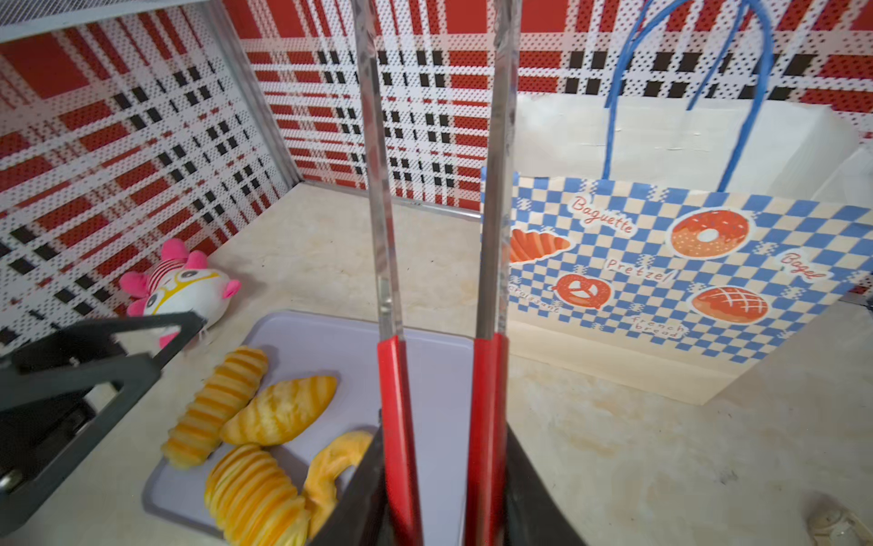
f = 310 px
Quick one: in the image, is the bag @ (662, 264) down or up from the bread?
Up
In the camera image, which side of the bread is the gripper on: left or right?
Right
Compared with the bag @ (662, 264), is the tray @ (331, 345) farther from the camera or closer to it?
Farther
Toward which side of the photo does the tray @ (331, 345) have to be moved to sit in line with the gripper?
Right
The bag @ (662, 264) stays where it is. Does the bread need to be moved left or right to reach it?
Right
